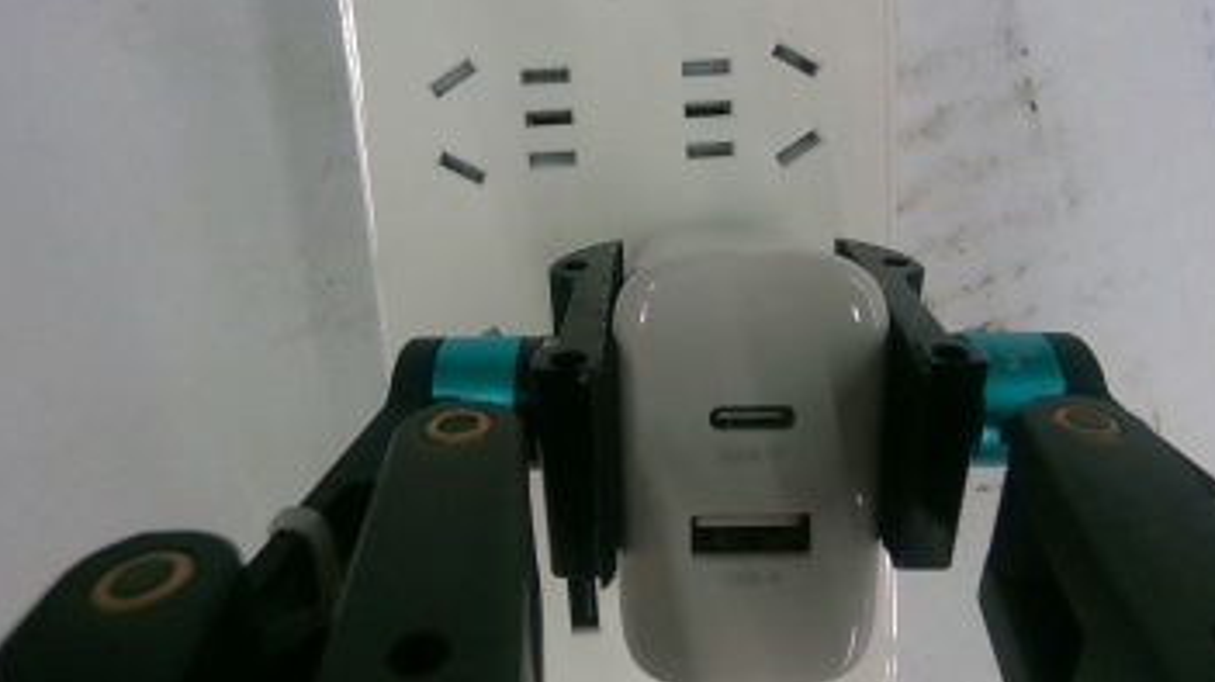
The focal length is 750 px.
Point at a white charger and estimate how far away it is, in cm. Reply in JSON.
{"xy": [752, 316], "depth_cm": 9.0}
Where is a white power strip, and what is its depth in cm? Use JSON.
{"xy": [621, 84], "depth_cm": 11.7}
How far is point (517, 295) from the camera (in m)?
0.122
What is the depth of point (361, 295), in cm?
15.0
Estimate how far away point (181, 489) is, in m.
0.156
